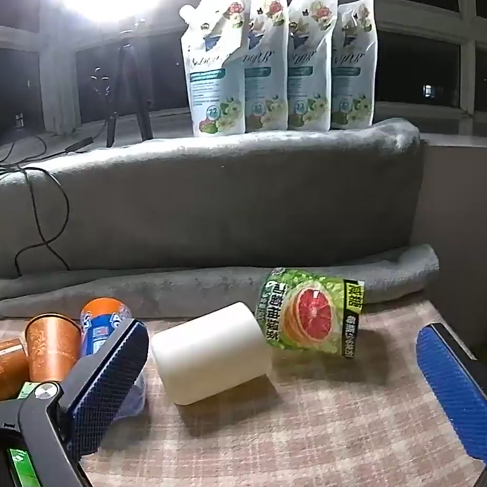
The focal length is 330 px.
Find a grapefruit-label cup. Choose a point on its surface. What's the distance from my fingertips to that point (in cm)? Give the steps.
Where the fingertips would meet: pixel (282, 321), depth ≈ 12.9 cm
Grapefruit-label cup: pixel (305, 311), depth ≈ 28.1 cm
Ahead = object depth - fingertip depth = 28.1 - 12.9 = 15.2 cm
Right of the fingertips ≈ 2.2 cm
Down from the fingertips ≈ 3.4 cm
Total distance = √(ahead² + right² + down²) = √(15.2² + 2.2² + 3.4²) = 15.7 cm
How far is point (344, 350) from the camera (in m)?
0.276
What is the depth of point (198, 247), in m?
0.394
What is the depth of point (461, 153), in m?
0.390
